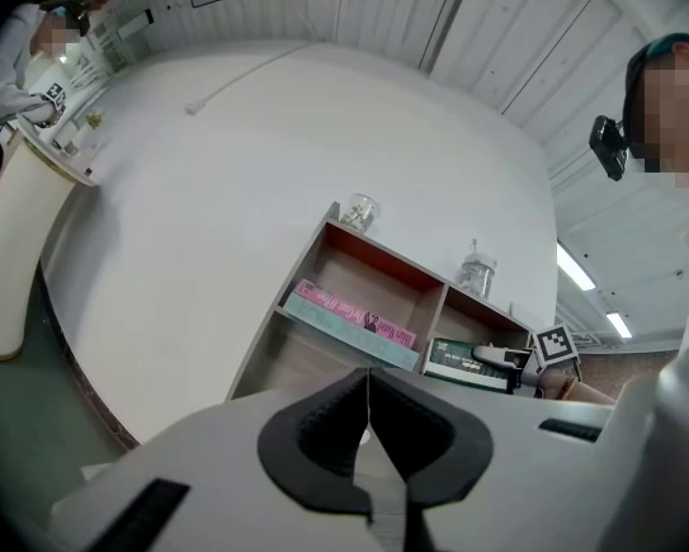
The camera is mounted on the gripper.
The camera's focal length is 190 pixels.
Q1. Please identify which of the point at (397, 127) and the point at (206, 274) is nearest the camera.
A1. the point at (206, 274)

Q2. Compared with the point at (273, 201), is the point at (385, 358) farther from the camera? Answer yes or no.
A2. no

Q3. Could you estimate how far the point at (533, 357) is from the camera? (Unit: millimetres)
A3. 212 millimetres

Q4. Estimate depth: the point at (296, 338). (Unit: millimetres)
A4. 478 millimetres

